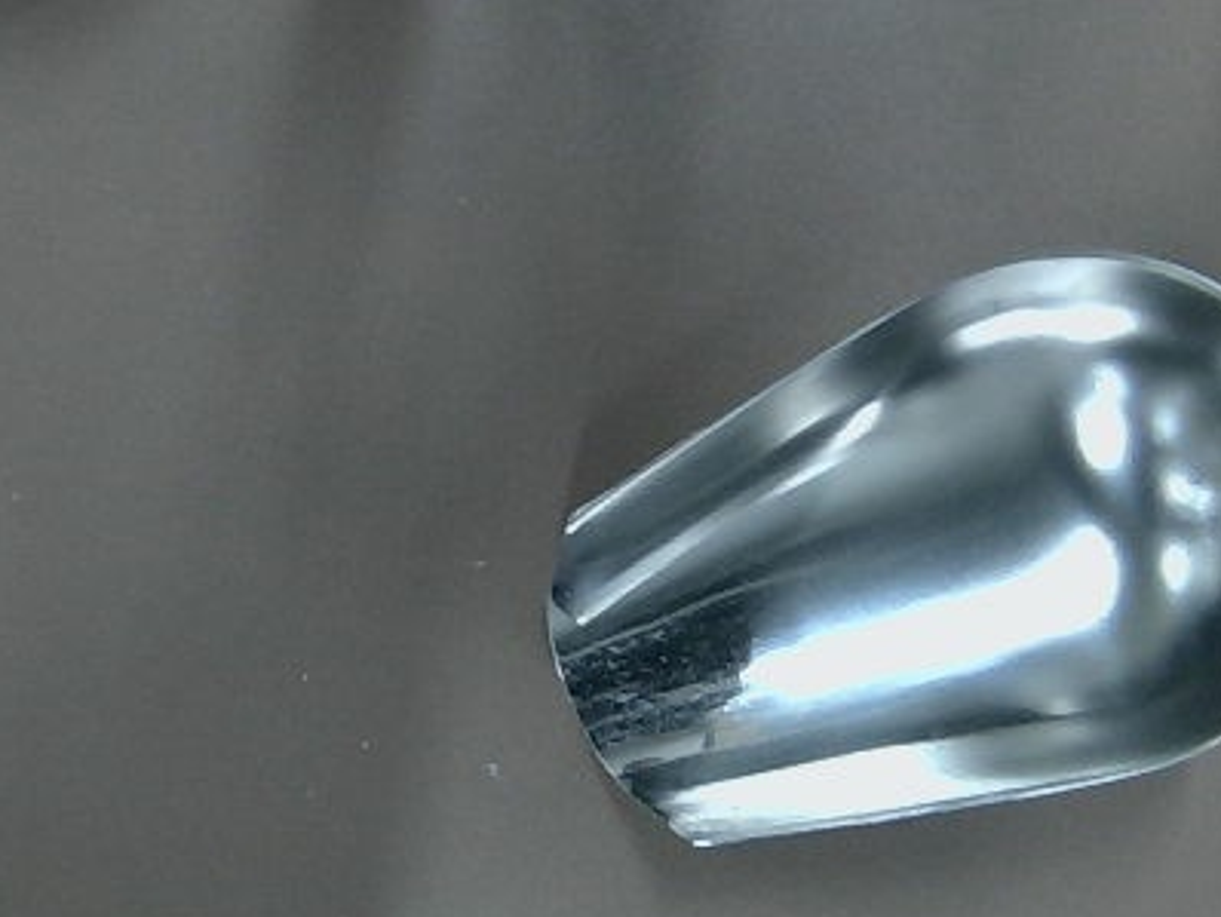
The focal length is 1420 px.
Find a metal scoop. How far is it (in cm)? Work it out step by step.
Location: (964, 553)
Endpoints: (976, 274), (1079, 788)
Size in pixels = sqrt((1079 - 976)^2 + (788 - 274)^2) = 524 px
Physical size: about 9.9 cm
Distance = focal length * physical size / size in pixels = 1420 * 9.9 / 524 = 26.8 cm
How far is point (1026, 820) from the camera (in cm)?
29.5
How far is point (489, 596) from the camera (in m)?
0.297
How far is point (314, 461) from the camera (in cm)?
29.9
